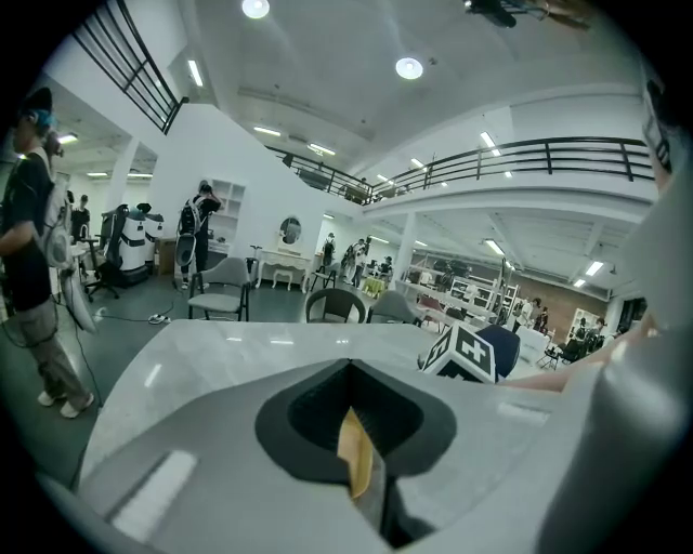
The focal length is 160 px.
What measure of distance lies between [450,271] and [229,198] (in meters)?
4.16

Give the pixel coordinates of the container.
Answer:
(355, 456)

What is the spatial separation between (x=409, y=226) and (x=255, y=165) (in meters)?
3.41

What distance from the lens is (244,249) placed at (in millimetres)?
2771

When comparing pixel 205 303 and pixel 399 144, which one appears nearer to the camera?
pixel 205 303

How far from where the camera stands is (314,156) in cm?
629.1

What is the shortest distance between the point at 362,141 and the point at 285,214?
4.88 meters

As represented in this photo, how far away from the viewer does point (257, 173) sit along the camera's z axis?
2559 millimetres

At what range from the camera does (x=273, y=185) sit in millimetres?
2784

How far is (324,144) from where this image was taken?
224.07 inches

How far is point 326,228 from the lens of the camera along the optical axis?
200.10 inches

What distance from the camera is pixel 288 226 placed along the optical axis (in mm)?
3162

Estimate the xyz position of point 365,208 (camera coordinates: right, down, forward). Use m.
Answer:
(0.559, -2.300, 4.989)

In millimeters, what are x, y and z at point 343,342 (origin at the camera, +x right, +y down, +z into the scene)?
(-15, 228, 569)

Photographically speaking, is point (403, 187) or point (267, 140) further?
point (267, 140)

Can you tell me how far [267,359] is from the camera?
1.254 ft

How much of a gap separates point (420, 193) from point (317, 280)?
3047 millimetres

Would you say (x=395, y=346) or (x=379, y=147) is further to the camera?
(x=379, y=147)
